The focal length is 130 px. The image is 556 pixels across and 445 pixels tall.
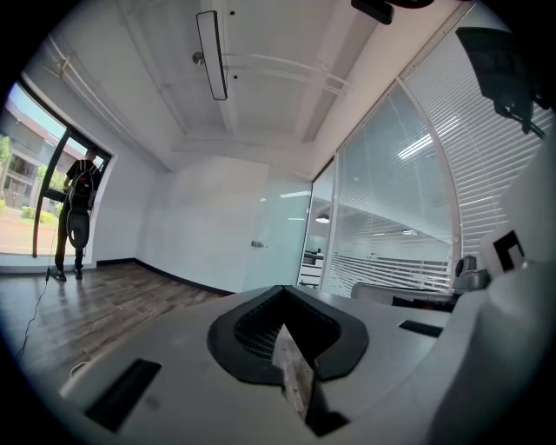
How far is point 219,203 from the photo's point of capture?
86.17 inches

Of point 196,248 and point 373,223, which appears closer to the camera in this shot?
point 373,223

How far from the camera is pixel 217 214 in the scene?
216.3 centimetres

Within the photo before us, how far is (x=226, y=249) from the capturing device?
2112mm

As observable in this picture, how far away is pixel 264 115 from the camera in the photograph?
2191 mm

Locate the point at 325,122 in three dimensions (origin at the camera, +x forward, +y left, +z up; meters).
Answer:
(2.072, -0.855, 1.866)

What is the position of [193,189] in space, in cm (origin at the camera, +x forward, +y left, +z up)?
(215.0, 161.5, 58.7)

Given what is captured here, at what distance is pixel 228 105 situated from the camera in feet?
5.774

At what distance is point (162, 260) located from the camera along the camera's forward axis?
1.908 metres

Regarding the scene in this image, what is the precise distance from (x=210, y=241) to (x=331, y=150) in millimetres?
2369

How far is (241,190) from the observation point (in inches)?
89.53

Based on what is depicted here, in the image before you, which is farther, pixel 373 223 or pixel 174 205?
pixel 174 205

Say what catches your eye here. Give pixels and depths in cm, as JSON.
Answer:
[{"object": "door", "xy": [278, 235], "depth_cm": 209.0}]

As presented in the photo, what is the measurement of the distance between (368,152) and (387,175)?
0.336 m

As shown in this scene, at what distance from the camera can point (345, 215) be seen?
3.789ft

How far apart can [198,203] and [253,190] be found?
3.372 ft

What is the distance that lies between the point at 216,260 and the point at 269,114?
2.920m
